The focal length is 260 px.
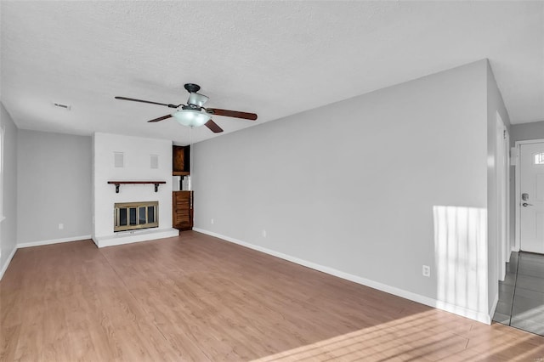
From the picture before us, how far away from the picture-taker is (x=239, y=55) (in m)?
2.43

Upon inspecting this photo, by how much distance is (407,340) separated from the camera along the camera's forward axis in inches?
88.9

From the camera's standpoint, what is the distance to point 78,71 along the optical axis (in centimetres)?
272

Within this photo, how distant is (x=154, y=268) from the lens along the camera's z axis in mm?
4219

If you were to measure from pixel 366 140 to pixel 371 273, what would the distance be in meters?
1.71

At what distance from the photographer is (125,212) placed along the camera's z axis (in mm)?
6281

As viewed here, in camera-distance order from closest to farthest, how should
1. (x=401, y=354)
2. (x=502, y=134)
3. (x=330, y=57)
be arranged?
(x=401, y=354)
(x=330, y=57)
(x=502, y=134)

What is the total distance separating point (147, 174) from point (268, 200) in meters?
3.50

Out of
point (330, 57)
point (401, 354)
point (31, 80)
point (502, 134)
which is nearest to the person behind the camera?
point (401, 354)

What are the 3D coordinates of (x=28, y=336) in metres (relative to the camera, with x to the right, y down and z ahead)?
(-2.16, 1.38, 2.34)

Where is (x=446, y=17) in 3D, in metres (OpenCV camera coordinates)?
(1.26, -1.18, 1.90)

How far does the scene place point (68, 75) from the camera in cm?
280

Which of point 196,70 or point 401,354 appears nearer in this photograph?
point 401,354

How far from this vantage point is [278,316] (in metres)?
2.69

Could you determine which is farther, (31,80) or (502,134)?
(502,134)

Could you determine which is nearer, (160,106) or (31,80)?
(31,80)

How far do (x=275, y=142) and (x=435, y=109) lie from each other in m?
2.61

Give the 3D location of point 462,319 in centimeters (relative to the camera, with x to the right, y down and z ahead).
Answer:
(186, 135, 256)

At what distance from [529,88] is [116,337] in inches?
206

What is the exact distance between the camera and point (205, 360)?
2029mm

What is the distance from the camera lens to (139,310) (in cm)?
282

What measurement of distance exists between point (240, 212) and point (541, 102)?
203 inches

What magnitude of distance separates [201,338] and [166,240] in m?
4.34
